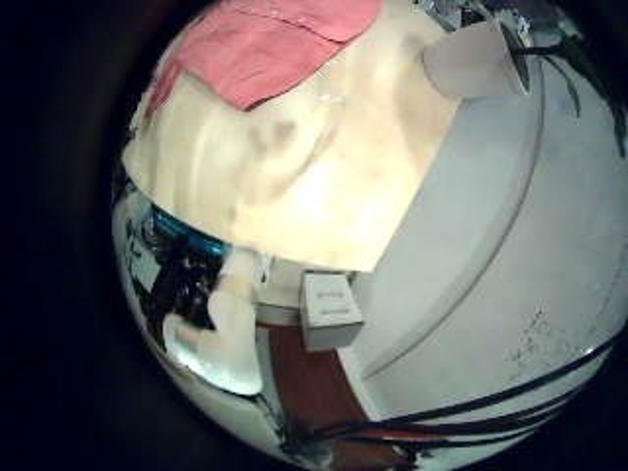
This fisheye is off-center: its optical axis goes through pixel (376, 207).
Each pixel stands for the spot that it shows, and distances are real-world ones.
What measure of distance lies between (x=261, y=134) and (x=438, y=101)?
1.332 ft

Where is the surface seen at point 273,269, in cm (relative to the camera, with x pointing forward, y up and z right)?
(99.3, -51.0, -84.0)

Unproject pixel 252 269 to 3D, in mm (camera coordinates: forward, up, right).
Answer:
(231, -129, -257)

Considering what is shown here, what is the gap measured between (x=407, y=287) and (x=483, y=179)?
74.3cm

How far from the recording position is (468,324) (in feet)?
1.559

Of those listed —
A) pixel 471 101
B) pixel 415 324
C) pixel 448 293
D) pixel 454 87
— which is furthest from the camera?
pixel 471 101

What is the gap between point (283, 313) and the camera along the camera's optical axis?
1.151m

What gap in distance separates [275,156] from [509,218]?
2.688ft

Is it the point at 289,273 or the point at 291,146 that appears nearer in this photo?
the point at 291,146

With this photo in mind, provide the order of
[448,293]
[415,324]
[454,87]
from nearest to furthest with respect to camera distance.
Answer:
[454,87]
[448,293]
[415,324]

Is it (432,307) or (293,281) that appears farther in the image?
(293,281)

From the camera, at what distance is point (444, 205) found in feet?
2.589

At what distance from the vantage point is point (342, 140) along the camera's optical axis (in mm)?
263

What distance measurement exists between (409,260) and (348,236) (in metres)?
0.640

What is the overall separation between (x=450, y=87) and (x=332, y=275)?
4.441 ft

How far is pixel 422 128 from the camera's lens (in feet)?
1.066

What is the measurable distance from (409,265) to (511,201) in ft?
2.156

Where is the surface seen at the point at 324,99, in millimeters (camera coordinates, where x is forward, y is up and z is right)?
(219, 196, -93)

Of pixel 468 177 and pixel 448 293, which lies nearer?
pixel 448 293

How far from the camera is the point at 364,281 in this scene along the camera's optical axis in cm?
114.1

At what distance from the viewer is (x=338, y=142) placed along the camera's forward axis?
262 millimetres

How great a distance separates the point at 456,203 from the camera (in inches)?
28.87

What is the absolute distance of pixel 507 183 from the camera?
537mm
